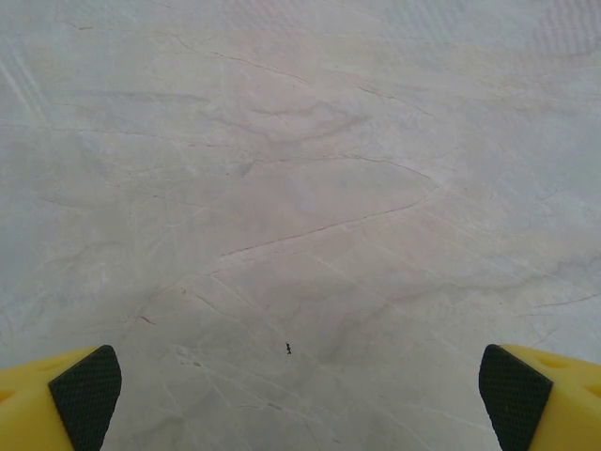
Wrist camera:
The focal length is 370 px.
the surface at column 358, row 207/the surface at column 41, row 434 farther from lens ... The surface at column 358, row 207
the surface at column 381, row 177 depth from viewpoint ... 7.7 in
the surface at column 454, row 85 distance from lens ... 9.9 in
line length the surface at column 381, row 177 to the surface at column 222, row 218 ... 3.4 in
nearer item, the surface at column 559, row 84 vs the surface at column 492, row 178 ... The surface at column 492, row 178
